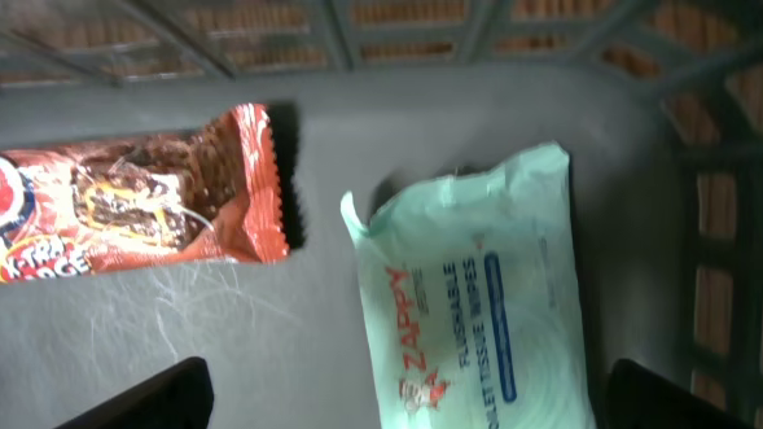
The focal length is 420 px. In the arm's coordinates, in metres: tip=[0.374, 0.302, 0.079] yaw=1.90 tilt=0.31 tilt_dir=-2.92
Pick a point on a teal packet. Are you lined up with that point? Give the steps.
Teal packet: at (466, 250)
Spot straight below the gripper: (397, 334)
Gap right in the image ≈ 0.020 m
Gap up in the image ≈ 0.025 m
Image right, in the arm's axes = (cos(yaw), sin(yaw)) = (cos(1.90), sin(1.90)) = (-0.323, 0.946)
Image up, in the arm's axes = (-sin(yaw), cos(yaw)) = (-0.946, -0.323)
Move = gap right × image right + gap up × image up = 0.020 × (-0.323, 0.946) + 0.025 × (-0.946, -0.323) = (-0.030, 0.011) m
Goal = tip + move = (0.374, 0.302) + (-0.030, 0.011) = (0.344, 0.313) m
Distance to move = √((-0.030)² + 0.011²) = 0.032 m
Lined up (within 0.02 m)? 0.032 ≥ 0.02, so no
